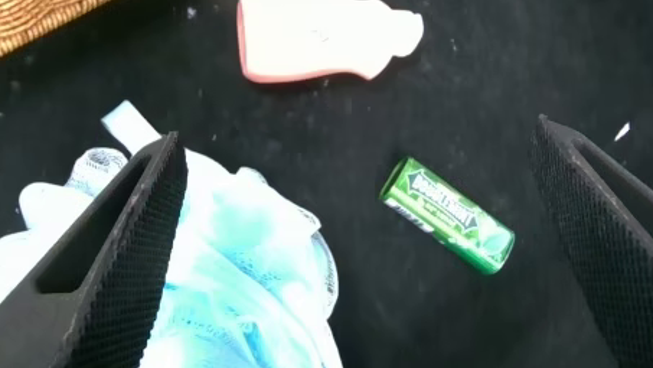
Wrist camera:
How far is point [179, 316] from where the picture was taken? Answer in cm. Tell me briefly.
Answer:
In this image, the depth of point [179, 316] is roughly 14.3 centimetres.
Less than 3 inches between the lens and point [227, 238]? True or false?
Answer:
false
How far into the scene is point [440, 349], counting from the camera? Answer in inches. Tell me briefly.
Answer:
Point [440, 349] has a depth from the camera of 10.5 inches.
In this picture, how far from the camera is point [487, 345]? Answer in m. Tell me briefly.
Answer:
The camera is separated from point [487, 345] by 0.276 metres.
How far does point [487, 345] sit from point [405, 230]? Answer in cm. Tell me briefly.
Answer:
The 3D distance between point [405, 230] and point [487, 345] comes to 8.1 centimetres.
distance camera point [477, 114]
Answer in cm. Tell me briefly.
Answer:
Point [477, 114] sits 31.2 centimetres from the camera.
